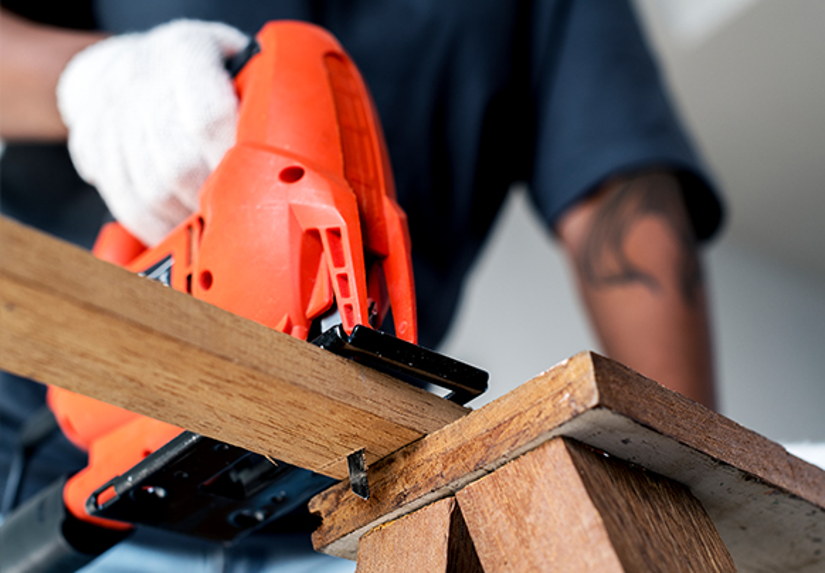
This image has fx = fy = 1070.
width of the white work glove?
[1] 28.9 centimeters
[2] 16.8 centimeters
[3] 49.8 centimeters
[4] 9.7 centimeters
4
Can you tell how far the white work glove is from the camera?
[1] 31.0 centimeters
[2] 48.5 centimeters
2
Estimate depth: the orange plastic housing.
[1] 28.4 centimeters
[2] 40.7 centimeters
2
